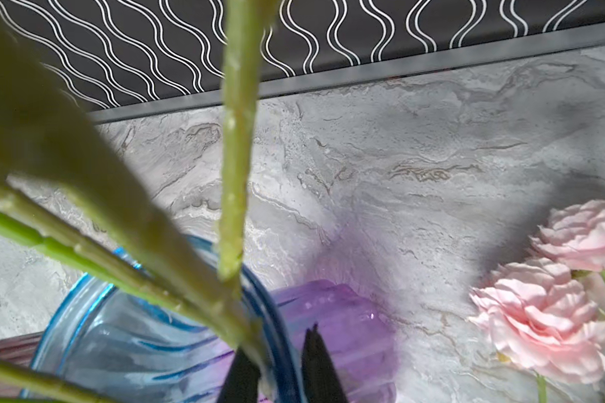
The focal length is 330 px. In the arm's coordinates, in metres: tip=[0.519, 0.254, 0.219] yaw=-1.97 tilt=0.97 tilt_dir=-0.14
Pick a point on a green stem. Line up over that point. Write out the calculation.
Green stem: at (240, 316)
Spot straight below the gripper: (286, 355)
Offset right in the image: about -0.009 m
Offset up in the image: about 0.009 m
Image right, in the arm's axes = (cos(yaw), sin(yaw)) = (cos(-1.97), sin(-1.97)) = (-0.389, -0.921)
Image up, in the arm's axes = (-sin(yaw), cos(yaw)) = (0.921, -0.389)
Move = offset right * image right + offset up * image up = -0.009 * (-0.389, -0.921) + 0.009 * (0.921, -0.389) = (0.012, 0.005) m
New position = tip + move = (0.519, 0.254) + (0.012, 0.005) = (0.531, 0.259) m
Distance to move = sqrt(0.012^2 + 0.005^2) = 0.013 m
Lined up to begin with (within 0.02 m)? 0.013 < 0.02, so yes
